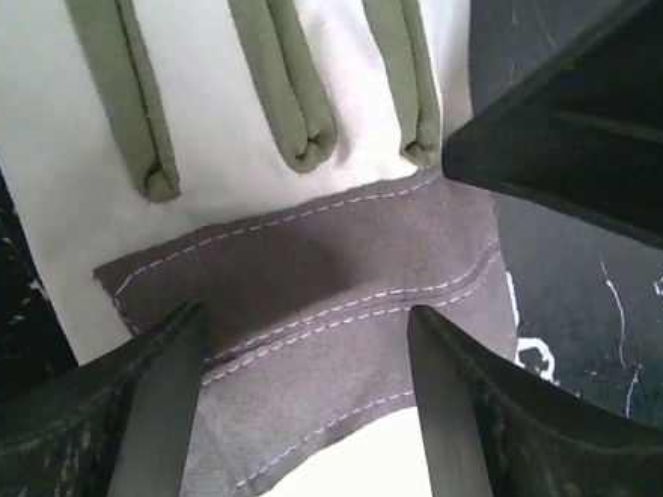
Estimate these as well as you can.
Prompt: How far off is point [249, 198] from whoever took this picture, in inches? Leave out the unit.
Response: 5.6

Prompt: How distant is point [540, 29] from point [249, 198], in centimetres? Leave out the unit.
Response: 11.8

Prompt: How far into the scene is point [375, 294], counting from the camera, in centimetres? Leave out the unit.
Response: 16.8

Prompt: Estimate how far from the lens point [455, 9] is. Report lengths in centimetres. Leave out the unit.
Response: 16.8

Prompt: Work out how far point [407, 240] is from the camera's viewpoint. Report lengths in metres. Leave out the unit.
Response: 0.167

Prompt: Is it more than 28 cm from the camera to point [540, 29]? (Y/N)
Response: N

